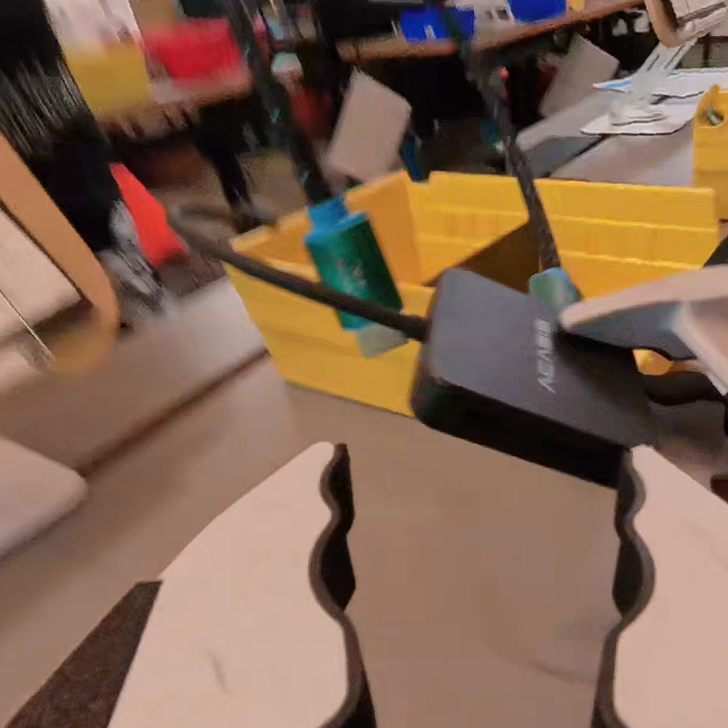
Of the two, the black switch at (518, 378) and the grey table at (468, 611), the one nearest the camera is the black switch.
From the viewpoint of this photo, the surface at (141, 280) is 1681 millimetres away.
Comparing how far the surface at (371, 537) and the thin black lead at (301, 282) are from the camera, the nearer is the thin black lead at (301, 282).
